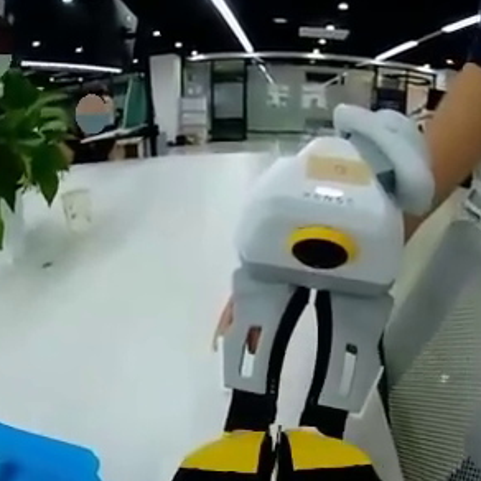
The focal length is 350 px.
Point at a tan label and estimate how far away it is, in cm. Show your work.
Position in the image: (333, 170)
Endpoints: (306, 166), (372, 174)
Apparent span = √((372 − 306)² + (174 − 166)²) = 66 px
Real span ≈ 2.8 cm
Distance = focal length × real span ÷ apparent span = 350 × 2.8 ÷ 66 = 14.8 cm
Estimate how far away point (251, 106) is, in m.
5.378
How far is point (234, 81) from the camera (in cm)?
516.9
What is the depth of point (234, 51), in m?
5.050
